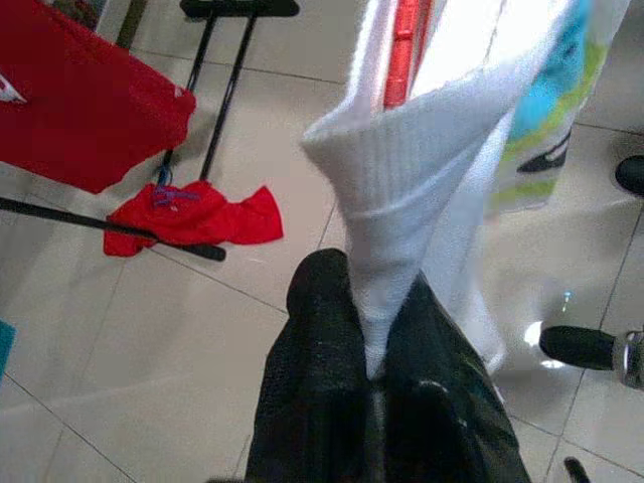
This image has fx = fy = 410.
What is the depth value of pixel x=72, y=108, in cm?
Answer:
71.8 cm
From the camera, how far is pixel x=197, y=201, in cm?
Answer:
96.2 cm
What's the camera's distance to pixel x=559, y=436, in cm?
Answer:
67.0 cm
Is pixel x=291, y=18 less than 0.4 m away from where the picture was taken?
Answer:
no
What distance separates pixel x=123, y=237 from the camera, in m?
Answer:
1.036 m
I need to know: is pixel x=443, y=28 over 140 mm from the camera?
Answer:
no
